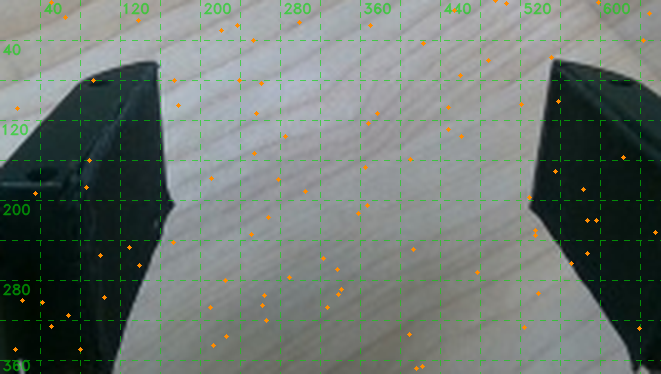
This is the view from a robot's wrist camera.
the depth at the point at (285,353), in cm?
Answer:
12.8 cm
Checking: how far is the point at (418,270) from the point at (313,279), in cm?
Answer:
2.1 cm
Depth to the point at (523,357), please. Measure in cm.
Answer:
13.2 cm
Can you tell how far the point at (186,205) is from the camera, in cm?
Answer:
13.8 cm
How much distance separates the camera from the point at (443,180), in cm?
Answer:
14.6 cm
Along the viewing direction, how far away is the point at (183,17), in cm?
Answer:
15.7 cm
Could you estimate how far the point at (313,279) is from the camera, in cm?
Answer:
13.4 cm
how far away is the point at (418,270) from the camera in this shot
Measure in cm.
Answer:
13.7 cm
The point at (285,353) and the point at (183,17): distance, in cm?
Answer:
8.2 cm
